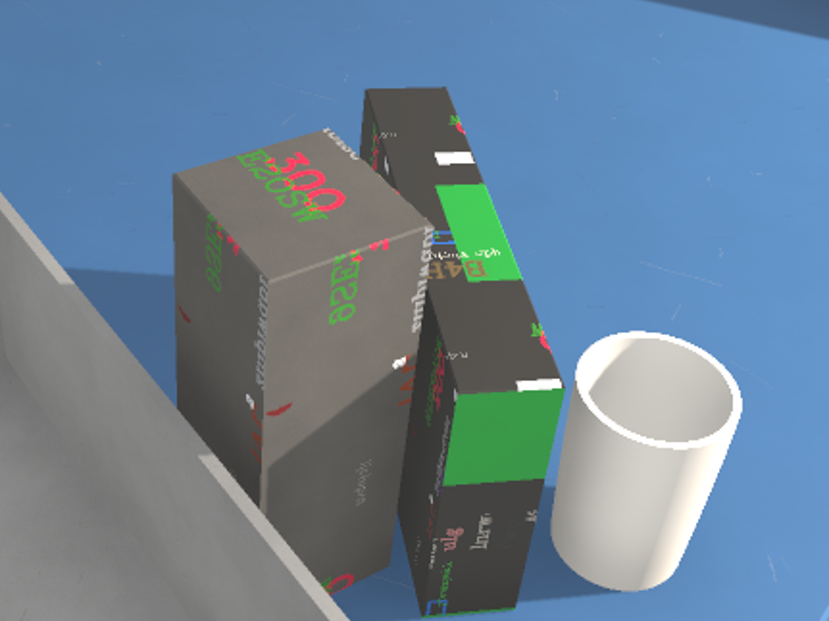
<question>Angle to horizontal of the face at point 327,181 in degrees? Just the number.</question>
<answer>0</answer>
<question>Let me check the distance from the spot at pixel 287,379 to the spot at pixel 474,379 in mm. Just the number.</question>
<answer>63</answer>
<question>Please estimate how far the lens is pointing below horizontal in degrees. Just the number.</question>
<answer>41</answer>
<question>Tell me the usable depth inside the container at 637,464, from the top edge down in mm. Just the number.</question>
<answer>82</answer>
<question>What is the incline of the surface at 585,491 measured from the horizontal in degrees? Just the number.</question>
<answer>87</answer>
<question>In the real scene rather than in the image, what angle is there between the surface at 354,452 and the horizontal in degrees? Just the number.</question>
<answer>90</answer>
